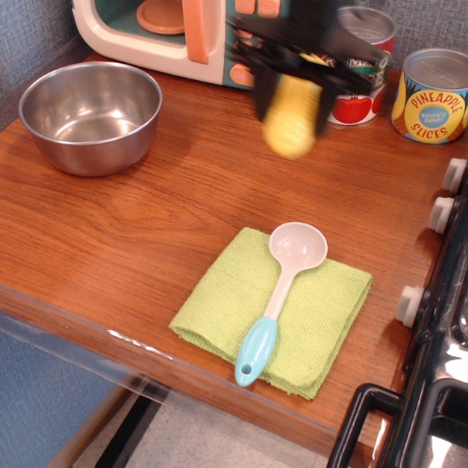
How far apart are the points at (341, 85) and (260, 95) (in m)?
0.059
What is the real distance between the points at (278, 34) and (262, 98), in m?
0.047
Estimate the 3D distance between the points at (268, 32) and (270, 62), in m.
0.019
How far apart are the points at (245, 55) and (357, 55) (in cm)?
7.7
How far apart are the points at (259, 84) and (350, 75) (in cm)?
6.1
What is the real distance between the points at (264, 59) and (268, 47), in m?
0.009
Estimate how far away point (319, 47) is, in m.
0.379
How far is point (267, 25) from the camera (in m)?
0.398
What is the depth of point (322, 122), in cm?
41.3
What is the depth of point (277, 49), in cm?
41.2
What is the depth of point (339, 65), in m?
0.390
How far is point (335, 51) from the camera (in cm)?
38.1
